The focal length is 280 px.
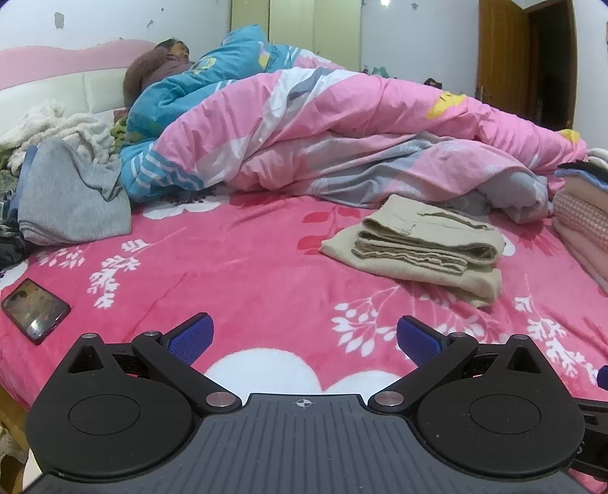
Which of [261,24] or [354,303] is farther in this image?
[261,24]

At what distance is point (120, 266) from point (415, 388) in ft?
1.350

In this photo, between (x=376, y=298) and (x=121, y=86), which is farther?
(x=121, y=86)

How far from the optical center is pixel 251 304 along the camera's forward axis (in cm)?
30.3

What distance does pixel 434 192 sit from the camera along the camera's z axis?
1.721ft

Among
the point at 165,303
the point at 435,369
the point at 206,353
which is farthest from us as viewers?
the point at 165,303

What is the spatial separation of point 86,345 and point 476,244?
1.192ft

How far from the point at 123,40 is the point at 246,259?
1.342 m

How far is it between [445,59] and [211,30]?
1883 millimetres

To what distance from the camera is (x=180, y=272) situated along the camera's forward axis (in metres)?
0.348

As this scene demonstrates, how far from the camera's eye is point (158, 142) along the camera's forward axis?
0.470 m

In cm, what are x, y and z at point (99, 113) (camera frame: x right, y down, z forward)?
(-83.4, -55.1, 82.0)

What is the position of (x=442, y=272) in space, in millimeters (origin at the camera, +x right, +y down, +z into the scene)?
(161, 28, 307)

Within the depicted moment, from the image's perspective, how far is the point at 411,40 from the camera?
5.809 ft

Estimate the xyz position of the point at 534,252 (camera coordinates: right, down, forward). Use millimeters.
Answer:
(457, 6, 430)

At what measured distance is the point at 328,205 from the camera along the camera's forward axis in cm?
55.8

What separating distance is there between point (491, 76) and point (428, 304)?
2.301 m

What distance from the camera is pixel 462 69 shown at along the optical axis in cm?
176.2

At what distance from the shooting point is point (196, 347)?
11.7 centimetres

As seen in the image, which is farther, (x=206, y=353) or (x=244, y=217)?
(x=244, y=217)

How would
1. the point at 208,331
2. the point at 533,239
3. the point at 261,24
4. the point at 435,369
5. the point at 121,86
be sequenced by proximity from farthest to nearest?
the point at 261,24, the point at 121,86, the point at 533,239, the point at 208,331, the point at 435,369

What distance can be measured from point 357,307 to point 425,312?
0.081 meters

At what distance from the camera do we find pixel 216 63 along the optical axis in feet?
2.143
